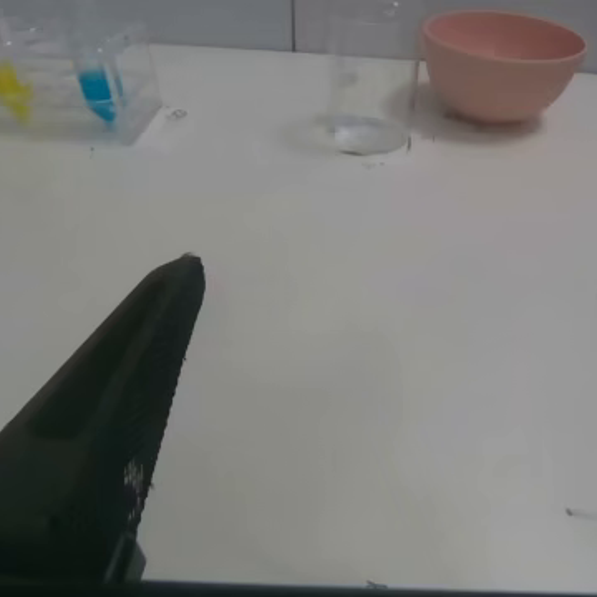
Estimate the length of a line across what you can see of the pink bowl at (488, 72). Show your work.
Real span ~ 12.6 cm
Edges: (428, 66), (577, 66)
Apparent span = 577 - 428 = 149 px
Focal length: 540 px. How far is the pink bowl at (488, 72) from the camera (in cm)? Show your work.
Distance from the camera = focal length * real span / apparent span = 540 * 12.6 / 149 = 45.7 cm
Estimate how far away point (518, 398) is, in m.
0.27
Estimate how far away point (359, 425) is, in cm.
25.7
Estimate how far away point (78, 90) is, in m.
0.45
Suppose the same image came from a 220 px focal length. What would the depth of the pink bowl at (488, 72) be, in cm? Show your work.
Distance from the camera = focal length * real span / apparent span = 220 * 12.6 / 149 = 18.6 cm
